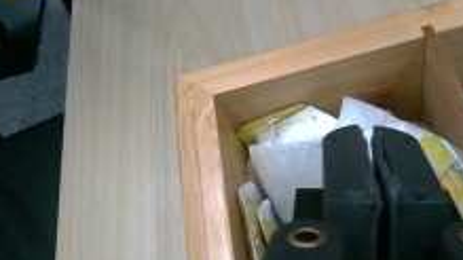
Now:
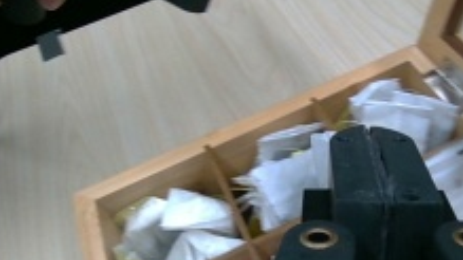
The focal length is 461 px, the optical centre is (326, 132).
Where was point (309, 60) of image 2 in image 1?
out of view
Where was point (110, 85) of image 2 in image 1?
out of view
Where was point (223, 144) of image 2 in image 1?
[455, 31]
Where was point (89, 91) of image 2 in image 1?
out of view
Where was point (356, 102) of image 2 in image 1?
out of view
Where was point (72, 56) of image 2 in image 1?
out of view
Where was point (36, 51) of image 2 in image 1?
out of view
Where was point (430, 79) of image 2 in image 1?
out of view
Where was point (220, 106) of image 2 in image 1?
out of view
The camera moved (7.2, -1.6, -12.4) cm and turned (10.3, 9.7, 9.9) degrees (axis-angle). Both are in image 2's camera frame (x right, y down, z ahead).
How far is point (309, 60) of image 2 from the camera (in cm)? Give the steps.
Same point in image 1: out of view, so can't triangulate
Depth ≈ 41.6 cm
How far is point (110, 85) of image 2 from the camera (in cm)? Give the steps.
Same point in image 1: out of view, so can't triangulate
Depth ≈ 42.5 cm
